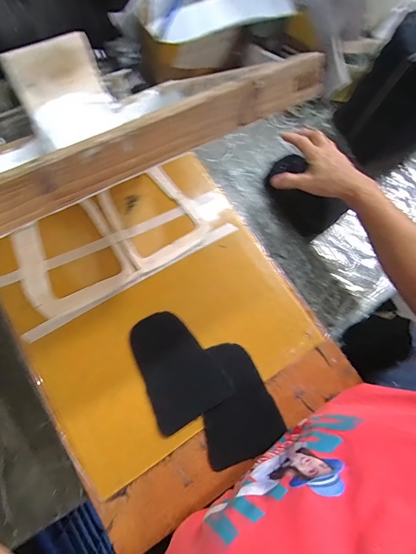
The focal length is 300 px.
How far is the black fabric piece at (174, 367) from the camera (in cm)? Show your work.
Endpoints: (140, 321), (201, 416)
Physical size: about 14.5 cm
Apparent size = sqrt((201 - 140)^2 + (416 - 321)^2) = 113 px
Depth = focal length * physical size / apparent size = 300 * 14.5 / 113 = 38.5 cm
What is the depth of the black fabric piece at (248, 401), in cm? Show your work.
Endpoints: (223, 343), (223, 470)
Physical size: about 15.9 cm
Apparent size = 470 - 343 = 127 px
Depth = focal length * physical size / apparent size = 300 * 15.9 / 127 = 37.6 cm
